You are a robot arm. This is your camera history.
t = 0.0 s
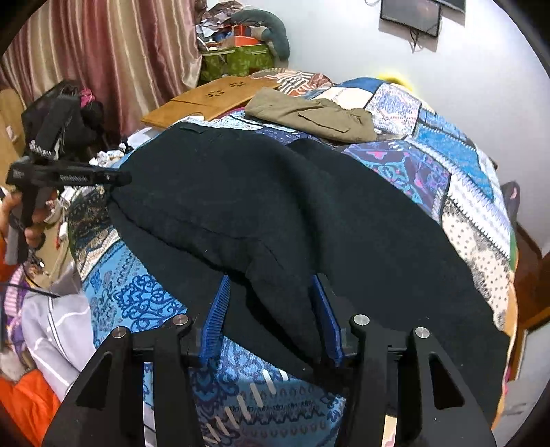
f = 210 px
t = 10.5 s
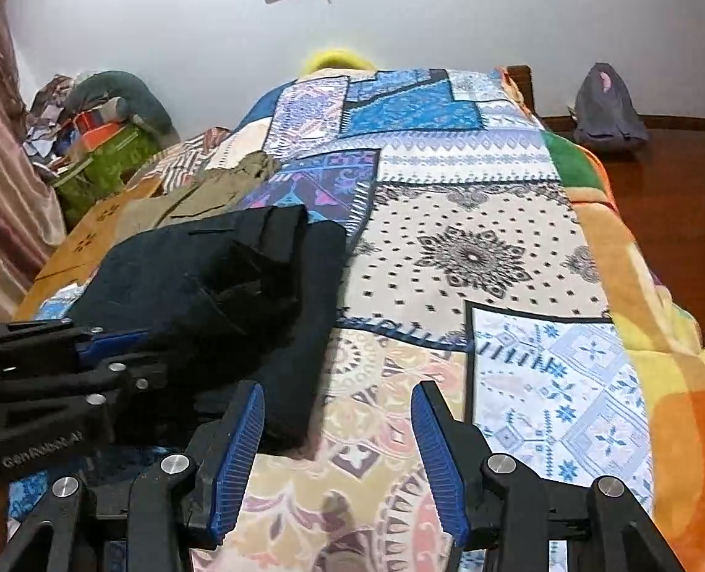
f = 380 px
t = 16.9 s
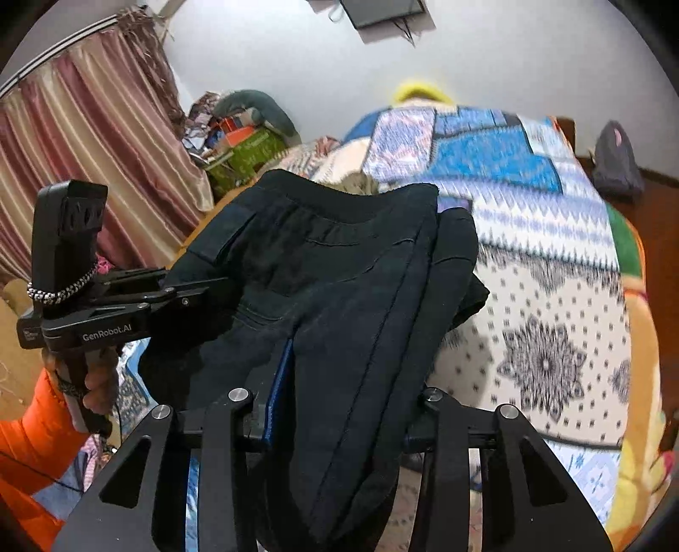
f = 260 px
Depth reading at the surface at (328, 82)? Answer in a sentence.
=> The surface at (328, 82) appears at a camera distance of 128.1 centimetres.
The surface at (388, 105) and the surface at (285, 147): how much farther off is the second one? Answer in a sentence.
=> Measured from the camera, the surface at (285, 147) sits behind the surface at (388, 105) by 45.8 centimetres.
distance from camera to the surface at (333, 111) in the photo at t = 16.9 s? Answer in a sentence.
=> The distance from the camera to the surface at (333, 111) in the photo at t = 16.9 s comes out to 143.9 centimetres.
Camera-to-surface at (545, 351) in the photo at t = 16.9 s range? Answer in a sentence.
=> The surface at (545, 351) in the photo at t = 16.9 s is at a depth of 17.7 centimetres.
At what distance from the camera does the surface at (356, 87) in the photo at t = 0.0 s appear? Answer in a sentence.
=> The estimated depth of the surface at (356, 87) in the photo at t = 0.0 s from the camera is 59.8 centimetres.
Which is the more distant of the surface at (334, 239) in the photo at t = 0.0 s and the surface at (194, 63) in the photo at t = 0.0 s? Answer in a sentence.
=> Of the surface at (334, 239) in the photo at t = 0.0 s and the surface at (194, 63) in the photo at t = 0.0 s, the more remote from the camera is the surface at (194, 63) in the photo at t = 0.0 s.
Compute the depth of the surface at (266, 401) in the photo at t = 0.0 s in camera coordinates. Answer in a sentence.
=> The depth at the surface at (266, 401) in the photo at t = 0.0 s is 8.2 centimetres.
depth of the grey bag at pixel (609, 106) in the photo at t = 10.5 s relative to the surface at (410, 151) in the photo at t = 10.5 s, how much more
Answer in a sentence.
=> Behind the surface at (410, 151) in the photo at t = 10.5 s, at a greater camera distance, sits the grey bag at pixel (609, 106) in the photo at t = 10.5 s, by 70.9 centimetres.
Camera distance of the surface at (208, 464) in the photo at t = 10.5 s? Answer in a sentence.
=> Relative to the camera, the surface at (208, 464) in the photo at t = 10.5 s sits at a depth of 7.6 centimetres.
